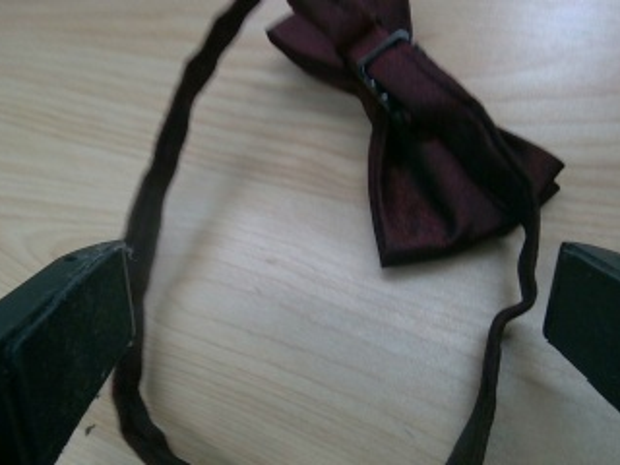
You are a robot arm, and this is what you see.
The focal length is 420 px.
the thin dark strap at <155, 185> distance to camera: 16 centimetres
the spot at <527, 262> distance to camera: 12 centimetres
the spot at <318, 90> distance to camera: 17 centimetres
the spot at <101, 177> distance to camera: 17 centimetres
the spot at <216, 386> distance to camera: 12 centimetres
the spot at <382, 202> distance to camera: 13 centimetres
